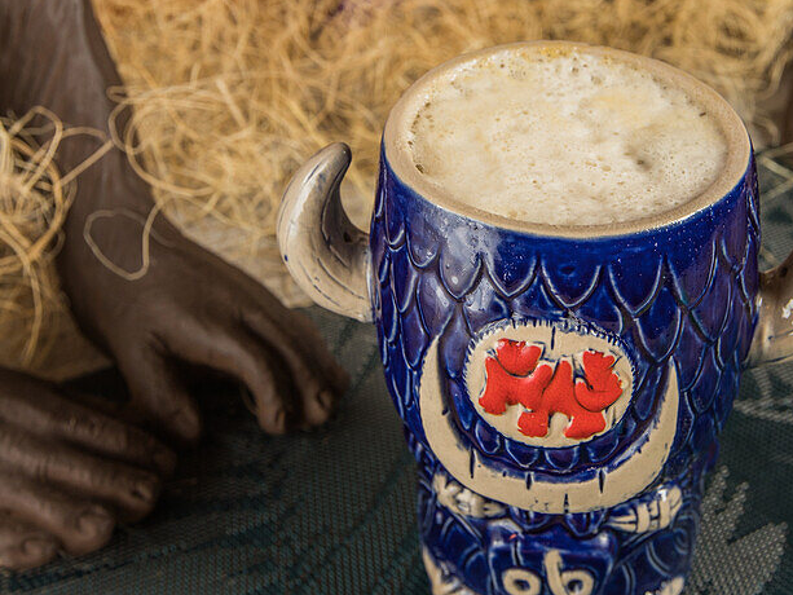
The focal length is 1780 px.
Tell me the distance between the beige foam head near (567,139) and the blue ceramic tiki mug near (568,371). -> roughly 5.9 cm
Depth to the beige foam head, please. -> roughly 42.6 cm
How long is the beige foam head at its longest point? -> roughly 8.7 cm
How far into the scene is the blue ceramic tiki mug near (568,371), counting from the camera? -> roughly 39.9 cm
